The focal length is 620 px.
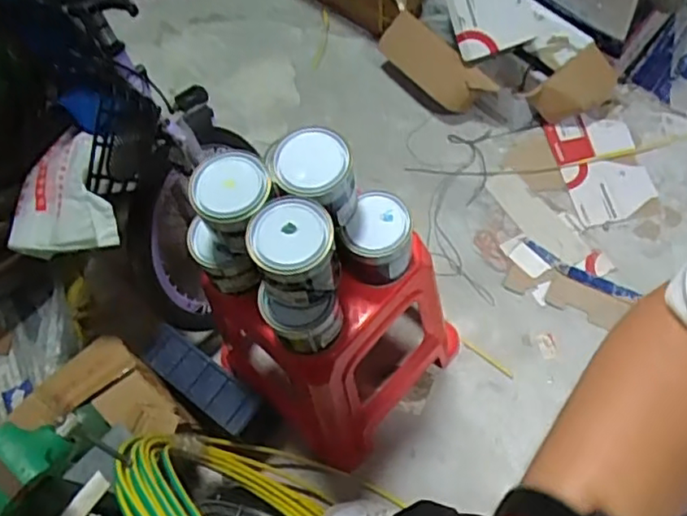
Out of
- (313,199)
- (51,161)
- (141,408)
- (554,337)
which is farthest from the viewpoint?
(554,337)

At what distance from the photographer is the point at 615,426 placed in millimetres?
313

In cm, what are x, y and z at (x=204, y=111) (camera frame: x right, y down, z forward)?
(-25.9, -27.2, 115.6)

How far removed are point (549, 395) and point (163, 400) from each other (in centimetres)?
79.0

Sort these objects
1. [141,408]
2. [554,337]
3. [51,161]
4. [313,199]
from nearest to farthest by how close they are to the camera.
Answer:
[313,199], [51,161], [141,408], [554,337]

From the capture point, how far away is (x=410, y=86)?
1.459 m

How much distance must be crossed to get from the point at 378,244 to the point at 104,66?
488 mm

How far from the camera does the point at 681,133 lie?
1.441m

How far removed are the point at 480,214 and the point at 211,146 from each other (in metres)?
0.644

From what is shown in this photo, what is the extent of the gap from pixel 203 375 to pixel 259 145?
0.586 meters

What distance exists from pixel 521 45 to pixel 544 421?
813mm

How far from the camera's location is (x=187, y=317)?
1.219m

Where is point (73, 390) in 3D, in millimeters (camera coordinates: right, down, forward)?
(-473, 232, 1089)

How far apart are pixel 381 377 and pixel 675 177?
0.838 meters

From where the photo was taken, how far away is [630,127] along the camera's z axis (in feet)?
4.881

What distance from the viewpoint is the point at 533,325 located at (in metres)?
1.374

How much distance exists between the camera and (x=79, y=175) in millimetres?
905

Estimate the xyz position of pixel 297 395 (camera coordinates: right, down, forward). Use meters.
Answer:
(-0.087, 0.261, 1.183)

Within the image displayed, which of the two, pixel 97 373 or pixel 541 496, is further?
pixel 97 373

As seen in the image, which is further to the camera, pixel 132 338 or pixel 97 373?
pixel 132 338

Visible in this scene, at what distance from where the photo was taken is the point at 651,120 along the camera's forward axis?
146.6cm

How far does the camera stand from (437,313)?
1.159 meters

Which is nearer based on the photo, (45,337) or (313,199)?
(313,199)
